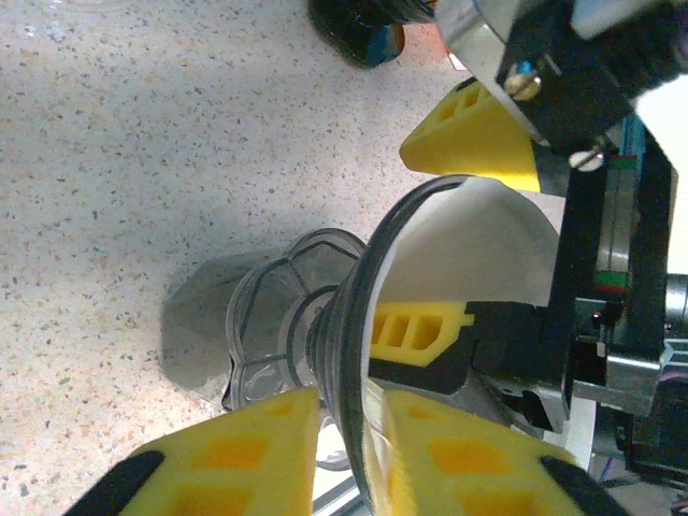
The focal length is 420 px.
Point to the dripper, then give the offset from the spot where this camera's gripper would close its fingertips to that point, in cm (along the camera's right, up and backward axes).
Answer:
(349, 323), offset (0.0, 2.0, 0.1)

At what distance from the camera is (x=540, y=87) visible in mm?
71

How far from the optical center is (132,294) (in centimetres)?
21.9

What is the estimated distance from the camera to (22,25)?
0.668ft

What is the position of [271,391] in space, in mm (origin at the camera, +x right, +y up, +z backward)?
(-27, -50, -157)

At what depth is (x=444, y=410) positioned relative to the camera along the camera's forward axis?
7.8 cm

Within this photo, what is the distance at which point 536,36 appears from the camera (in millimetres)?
65

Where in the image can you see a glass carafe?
(270, 323)

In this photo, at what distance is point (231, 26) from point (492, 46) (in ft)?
0.826

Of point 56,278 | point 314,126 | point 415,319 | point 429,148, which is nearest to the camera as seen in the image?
point 415,319

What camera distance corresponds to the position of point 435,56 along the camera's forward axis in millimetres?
398

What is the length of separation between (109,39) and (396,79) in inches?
8.77

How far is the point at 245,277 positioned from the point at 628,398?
5.08 inches

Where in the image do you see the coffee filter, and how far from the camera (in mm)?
[473, 253], 142 mm

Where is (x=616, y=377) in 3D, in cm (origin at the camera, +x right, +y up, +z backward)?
(6.2, -2.7, -9.4)

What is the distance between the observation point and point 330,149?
0.310 m

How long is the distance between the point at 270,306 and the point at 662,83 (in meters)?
0.132

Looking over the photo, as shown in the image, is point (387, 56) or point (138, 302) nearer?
point (138, 302)

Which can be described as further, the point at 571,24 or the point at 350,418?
the point at 350,418

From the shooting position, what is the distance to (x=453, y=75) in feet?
1.348
